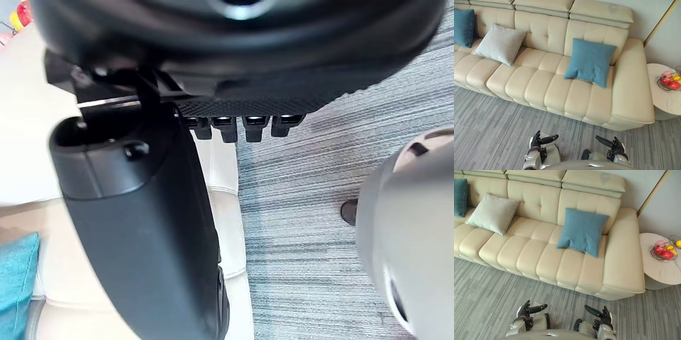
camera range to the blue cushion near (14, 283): 405 mm
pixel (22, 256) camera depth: 418 mm
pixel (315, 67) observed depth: 48 mm
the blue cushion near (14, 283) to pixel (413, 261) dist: 610 mm
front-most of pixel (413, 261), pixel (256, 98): pixel (256, 98)
